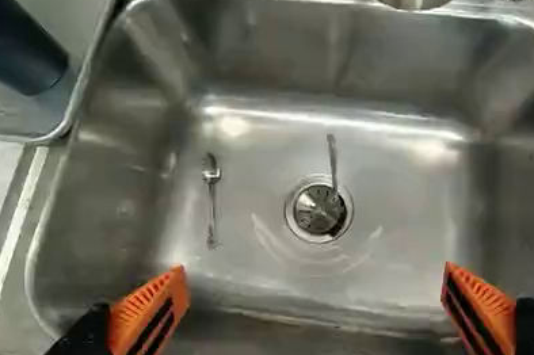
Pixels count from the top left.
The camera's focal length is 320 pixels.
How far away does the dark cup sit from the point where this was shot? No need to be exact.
0.29 meters.
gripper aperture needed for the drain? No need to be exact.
0.11 meters.
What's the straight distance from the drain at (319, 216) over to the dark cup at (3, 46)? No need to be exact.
0.43 meters.
